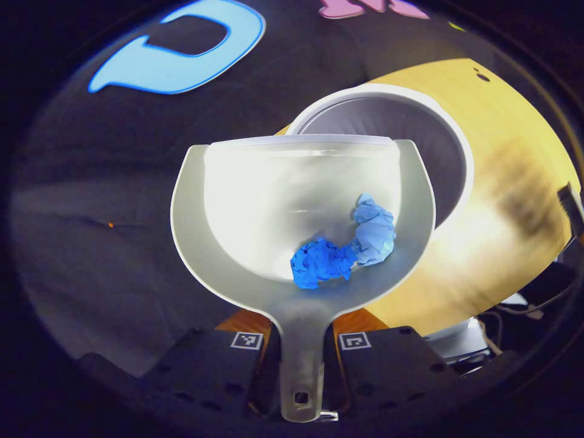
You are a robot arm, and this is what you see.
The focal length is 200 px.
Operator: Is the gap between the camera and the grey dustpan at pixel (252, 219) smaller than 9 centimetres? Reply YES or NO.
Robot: NO
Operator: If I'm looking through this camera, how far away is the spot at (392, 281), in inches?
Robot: 4.3
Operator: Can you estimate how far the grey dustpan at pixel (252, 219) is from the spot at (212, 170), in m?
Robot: 0.060
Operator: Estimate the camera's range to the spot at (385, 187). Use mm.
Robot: 147
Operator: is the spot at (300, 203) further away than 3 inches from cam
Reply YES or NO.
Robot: YES
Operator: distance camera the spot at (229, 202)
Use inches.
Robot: 6.0
